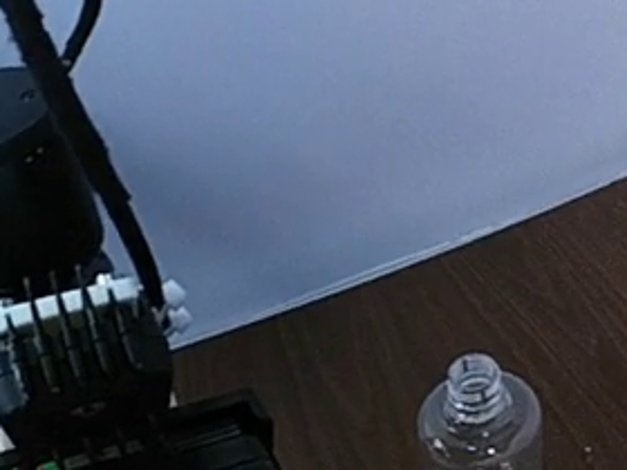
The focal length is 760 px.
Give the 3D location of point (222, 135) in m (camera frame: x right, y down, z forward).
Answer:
(-0.082, -0.090, 0.680)

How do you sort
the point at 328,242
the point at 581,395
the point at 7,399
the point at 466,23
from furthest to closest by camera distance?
the point at 328,242 > the point at 466,23 > the point at 581,395 > the point at 7,399

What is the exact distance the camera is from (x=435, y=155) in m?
0.751

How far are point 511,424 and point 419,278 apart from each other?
0.344 meters

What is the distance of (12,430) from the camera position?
0.154 metres

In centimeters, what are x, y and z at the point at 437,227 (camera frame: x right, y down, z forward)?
(13.0, -0.7, 79.3)

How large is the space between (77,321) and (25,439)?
40 mm

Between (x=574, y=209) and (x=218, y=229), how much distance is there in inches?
14.00

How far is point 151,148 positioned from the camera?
2.188ft

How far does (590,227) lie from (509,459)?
388mm

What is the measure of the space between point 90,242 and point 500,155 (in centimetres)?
60.5

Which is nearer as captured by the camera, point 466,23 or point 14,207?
point 14,207

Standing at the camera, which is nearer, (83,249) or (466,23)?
(83,249)

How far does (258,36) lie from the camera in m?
0.644

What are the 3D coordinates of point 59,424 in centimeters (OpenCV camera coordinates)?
(-5.5, 4.3, 15.8)

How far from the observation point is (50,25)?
0.586 metres

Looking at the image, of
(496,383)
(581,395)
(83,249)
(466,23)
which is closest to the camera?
(83,249)

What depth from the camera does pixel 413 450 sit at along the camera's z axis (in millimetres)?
557

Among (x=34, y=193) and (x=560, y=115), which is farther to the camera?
(x=560, y=115)

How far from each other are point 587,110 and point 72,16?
53.2 centimetres

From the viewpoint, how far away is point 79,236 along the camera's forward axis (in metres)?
0.227

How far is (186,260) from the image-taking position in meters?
0.733

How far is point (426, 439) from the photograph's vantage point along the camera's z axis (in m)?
0.396
